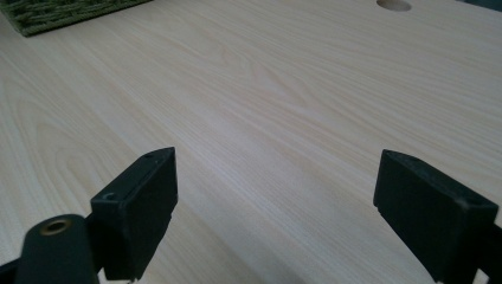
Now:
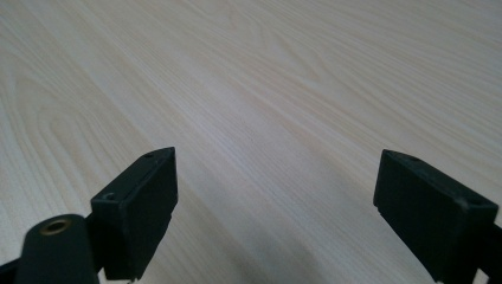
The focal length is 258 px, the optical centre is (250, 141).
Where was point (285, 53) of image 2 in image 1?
[274, 84]
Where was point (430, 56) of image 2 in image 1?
[407, 75]
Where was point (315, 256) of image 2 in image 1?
[311, 266]
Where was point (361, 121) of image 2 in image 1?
[347, 139]
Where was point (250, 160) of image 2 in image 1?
[247, 182]
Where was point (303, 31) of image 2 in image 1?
[290, 62]
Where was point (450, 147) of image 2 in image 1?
[431, 157]
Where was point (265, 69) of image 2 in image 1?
[257, 99]
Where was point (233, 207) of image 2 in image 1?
[233, 226]
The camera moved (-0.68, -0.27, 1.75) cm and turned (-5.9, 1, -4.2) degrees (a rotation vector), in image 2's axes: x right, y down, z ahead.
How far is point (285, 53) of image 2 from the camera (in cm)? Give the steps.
Same point in image 1: (274, 84)
Lens distortion: small
With the camera's turn undone = (274, 84) rotated by (5.9, -1, 4.2) degrees = (275, 57)
Disparity in x = 275 - 285 = -10 px
Pixels from centre = 275 - 250 = 25 px
Depth = (focal length * move right - pixels from centre * move ahead) / disparity = (258 * (-0.68) - 25 * 1.75) / (-10) = (-175.44 - 43.75) / (-10) = -219.19 / (-10) = 21.9 cm
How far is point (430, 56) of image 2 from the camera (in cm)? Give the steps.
Same point in image 1: (407, 75)
Lens distortion: small
With the camera's turn undone = (407, 75) rotated by (5.9, -1, 4.2) degrees = (411, 59)
Disparity in x = 411 - 430 = -19 px
Pixels from centre = 411 - 250 = 161 px
Depth = (focal length * move right - pixels from centre * move ahead) / disparity = (258 * (-0.68) - 161 * 1.75) / (-19) = (-175.44 - 281.75) / (-19) = -457.19 / (-19) = 24.1 cm
